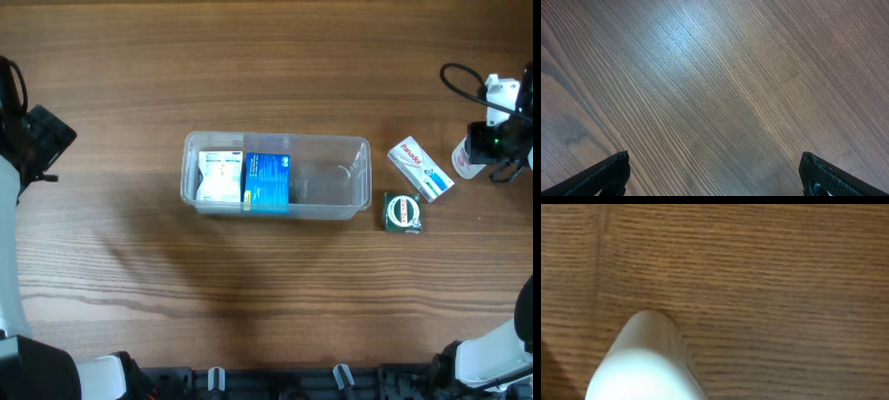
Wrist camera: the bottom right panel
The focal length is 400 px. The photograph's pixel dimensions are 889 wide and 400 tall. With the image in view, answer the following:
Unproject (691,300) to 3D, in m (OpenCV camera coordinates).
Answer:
(-0.011, -0.001, 0.177)

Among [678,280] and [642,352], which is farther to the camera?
[678,280]

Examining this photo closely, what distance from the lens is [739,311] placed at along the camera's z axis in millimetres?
181

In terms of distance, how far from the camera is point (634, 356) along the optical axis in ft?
0.275

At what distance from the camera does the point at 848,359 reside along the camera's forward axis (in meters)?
0.191

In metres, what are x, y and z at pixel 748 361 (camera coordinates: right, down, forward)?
(0.015, 0.027, 0.184)

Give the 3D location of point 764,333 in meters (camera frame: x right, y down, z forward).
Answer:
(0.022, 0.014, 0.184)

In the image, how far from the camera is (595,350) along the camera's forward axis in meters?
0.172

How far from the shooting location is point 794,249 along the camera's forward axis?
0.603 feet

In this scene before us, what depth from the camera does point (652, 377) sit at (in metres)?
0.082

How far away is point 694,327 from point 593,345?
0.150 feet

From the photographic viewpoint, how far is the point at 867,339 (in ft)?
0.631

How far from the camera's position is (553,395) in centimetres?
17.0

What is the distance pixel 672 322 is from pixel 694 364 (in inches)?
0.84

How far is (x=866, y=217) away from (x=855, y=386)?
0.079 meters

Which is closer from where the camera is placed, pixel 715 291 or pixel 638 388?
pixel 638 388

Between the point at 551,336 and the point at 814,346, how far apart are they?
120 millimetres

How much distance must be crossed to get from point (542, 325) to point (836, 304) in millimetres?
133

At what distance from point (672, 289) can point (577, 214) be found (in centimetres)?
5.3

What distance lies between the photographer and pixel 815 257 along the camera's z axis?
0.609ft

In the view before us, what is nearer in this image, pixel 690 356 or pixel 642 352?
pixel 642 352
